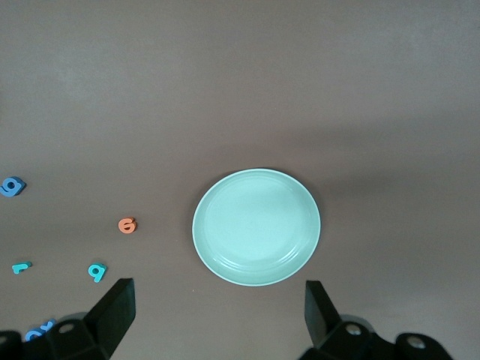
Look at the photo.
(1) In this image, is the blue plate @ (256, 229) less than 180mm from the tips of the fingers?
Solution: nope
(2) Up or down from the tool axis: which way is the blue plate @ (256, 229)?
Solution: down
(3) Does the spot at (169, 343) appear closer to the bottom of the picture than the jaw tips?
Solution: yep
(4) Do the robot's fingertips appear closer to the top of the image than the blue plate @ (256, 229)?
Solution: nope
